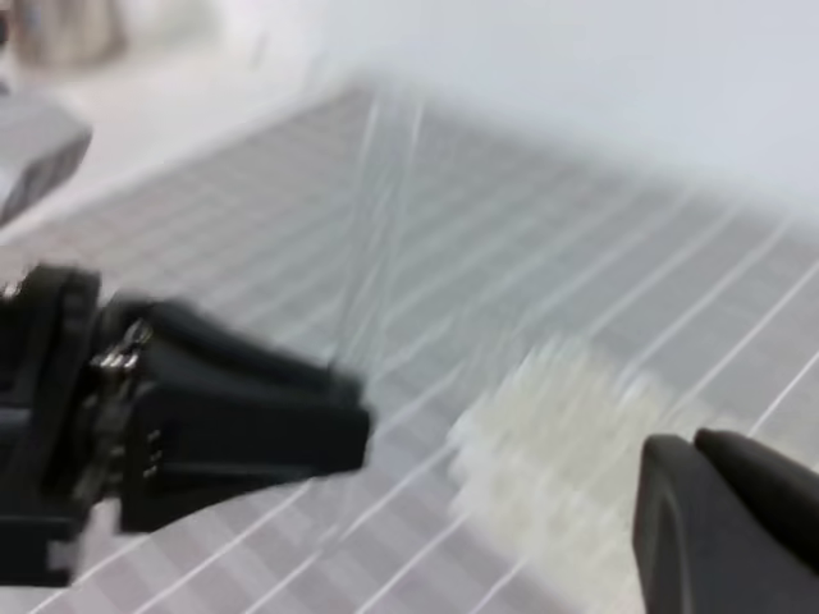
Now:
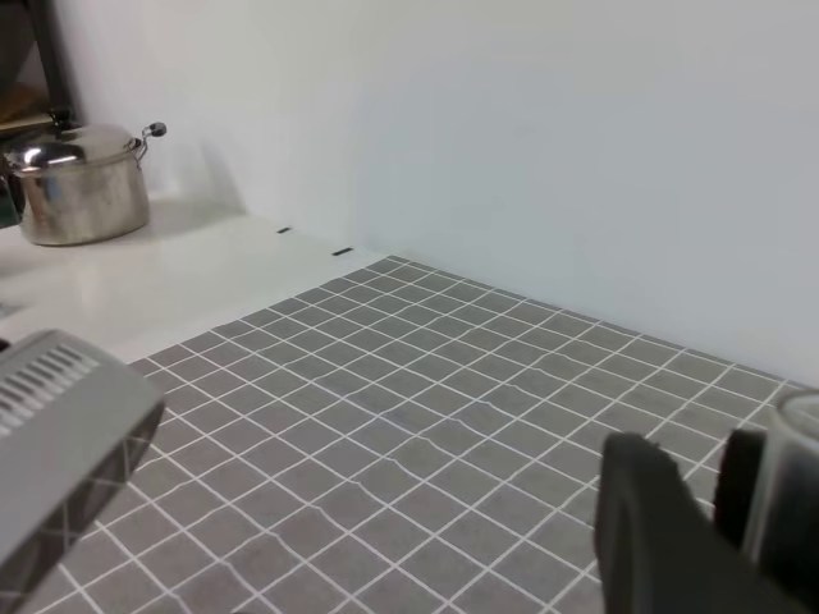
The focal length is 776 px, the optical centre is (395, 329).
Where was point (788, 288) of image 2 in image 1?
[697, 113]
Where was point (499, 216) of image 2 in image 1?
[452, 42]
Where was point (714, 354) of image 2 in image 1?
[634, 176]
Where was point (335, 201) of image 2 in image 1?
[304, 24]
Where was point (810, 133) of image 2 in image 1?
out of view
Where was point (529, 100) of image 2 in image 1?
out of view
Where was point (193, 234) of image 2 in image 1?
[170, 58]
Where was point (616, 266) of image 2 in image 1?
[554, 92]
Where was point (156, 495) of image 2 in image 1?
hidden
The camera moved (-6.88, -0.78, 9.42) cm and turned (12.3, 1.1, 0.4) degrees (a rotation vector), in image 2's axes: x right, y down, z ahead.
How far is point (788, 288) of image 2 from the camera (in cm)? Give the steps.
Match in image 1: (697, 113)
Lens distortion: small
Corrected for the turn = (697, 113) rotated by (-12.3, -1.1, -0.4) degrees = (669, 284)
Parallax in x = 669 - 788 = -119 px
Pixels from centre = 669 - 395 = 274 px
Depth = (focal length * move right - pixels from centre * move ahead) / parallax = (776 * (-6.88) - 274 * 9.42) / (-119) = (-5338.88 - 2581.08) / (-119) = -7919.96 / (-119) = 66.6 cm
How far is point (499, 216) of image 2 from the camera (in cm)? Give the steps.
Match in image 1: (452, 42)
Lens distortion: small
Corrected for the turn = (452, 42) rotated by (-12.3, -1.1, -0.4) degrees = (433, 220)
Parallax in x = 433 - 499 = -66 px
Pixels from centre = 433 - 395 = 38 px
Depth = (focal length * move right - pixels from centre * move ahead) / parallax = (776 * (-6.88) - 38 * 9.42) / (-66) = (-5338.88 - 357.96) / (-66) = -5696.84 / (-66) = 86.3 cm
